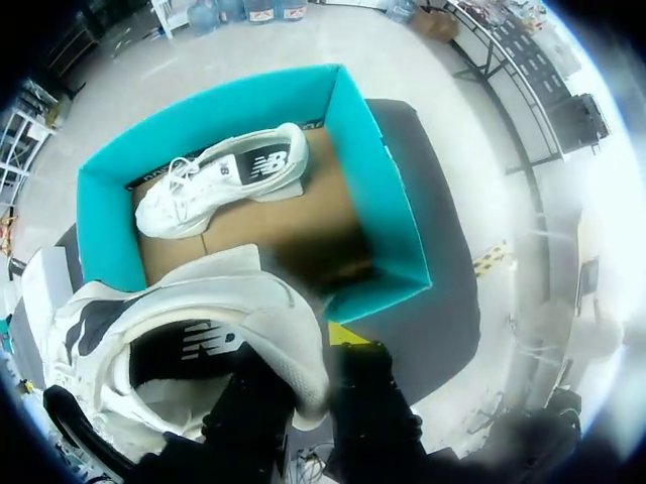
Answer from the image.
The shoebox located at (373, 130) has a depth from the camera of 0.201 metres.
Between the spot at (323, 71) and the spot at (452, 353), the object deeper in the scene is the spot at (452, 353).
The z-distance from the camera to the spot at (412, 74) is 1.268 metres.
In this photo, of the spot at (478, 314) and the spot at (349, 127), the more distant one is the spot at (478, 314).
